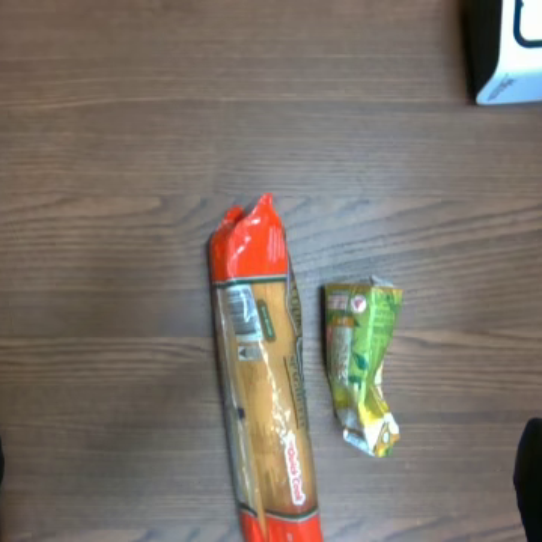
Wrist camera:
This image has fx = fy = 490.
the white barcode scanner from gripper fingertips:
17.3 inches
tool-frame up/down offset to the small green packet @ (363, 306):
4.6 inches down
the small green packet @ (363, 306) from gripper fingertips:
11.6 inches
